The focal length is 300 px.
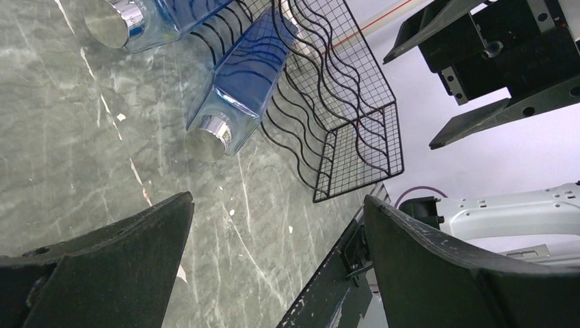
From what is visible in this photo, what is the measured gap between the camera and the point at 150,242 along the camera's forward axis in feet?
0.344

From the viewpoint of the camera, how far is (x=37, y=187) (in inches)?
7.46

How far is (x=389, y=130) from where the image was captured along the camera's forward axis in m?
0.486

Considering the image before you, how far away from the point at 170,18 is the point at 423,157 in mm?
687

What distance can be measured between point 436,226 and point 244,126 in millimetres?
365

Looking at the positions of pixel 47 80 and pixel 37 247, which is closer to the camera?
pixel 37 247

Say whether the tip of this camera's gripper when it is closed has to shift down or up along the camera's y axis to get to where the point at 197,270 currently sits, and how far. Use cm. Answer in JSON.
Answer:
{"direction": "down", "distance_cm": 7.7}

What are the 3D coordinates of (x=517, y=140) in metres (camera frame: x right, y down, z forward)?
(0.510, -0.057, 0.653)

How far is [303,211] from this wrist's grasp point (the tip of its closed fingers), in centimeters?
29.7

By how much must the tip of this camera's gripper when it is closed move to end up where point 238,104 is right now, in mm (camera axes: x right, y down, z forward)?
(-37, -69, 100)

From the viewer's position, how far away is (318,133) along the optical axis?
56.5cm

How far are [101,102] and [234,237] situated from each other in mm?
177

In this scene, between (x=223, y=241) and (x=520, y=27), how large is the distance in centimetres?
33.2

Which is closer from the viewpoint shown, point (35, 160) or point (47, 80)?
point (35, 160)

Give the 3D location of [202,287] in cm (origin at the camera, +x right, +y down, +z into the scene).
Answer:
(-7.8, 10.9, 26.3)

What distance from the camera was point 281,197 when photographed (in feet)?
1.336

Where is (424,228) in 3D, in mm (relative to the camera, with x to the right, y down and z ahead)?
(45, 21, 98)

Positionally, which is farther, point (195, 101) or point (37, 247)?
point (195, 101)

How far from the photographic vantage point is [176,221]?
12.8 cm

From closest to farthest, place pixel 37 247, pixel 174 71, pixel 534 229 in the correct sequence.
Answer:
pixel 37 247, pixel 174 71, pixel 534 229

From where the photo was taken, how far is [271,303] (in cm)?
32.6

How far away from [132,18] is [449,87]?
11.50 inches

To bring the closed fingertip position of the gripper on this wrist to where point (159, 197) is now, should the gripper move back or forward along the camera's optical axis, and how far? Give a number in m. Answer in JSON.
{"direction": "forward", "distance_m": 0.109}

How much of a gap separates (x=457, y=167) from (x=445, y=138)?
0.552m

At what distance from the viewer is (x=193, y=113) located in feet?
1.062

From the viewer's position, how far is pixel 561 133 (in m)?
0.615

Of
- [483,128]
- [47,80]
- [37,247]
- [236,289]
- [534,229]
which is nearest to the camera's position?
[37,247]
